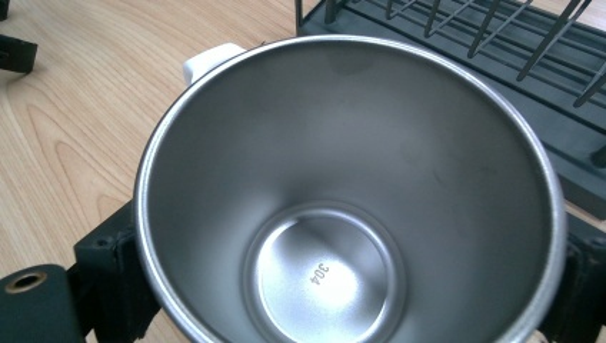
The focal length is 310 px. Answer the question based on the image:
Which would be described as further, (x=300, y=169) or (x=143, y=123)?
(x=143, y=123)

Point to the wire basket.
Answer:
(502, 65)

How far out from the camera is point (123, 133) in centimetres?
20.5

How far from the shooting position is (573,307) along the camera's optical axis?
6.4 centimetres

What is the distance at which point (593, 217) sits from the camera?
162 mm

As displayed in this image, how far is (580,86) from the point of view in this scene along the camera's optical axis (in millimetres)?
178

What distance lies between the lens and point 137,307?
0.071 meters

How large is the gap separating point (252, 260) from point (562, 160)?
0.169m

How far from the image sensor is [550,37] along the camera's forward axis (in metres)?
0.138

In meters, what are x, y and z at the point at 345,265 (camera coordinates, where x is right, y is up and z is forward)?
(0.017, -0.037, 0.122)

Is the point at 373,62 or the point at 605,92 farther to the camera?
the point at 605,92

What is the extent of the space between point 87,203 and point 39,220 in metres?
0.026

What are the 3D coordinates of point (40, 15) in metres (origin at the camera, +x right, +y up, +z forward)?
(-0.244, 0.146, 0.288)

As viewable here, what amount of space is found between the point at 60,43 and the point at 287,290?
292 millimetres

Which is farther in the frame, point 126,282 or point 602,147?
point 602,147

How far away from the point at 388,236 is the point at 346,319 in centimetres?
3.4

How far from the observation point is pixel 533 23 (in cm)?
19.4

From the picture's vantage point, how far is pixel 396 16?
0.223m

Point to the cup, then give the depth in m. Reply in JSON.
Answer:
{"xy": [343, 177], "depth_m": 0.118}
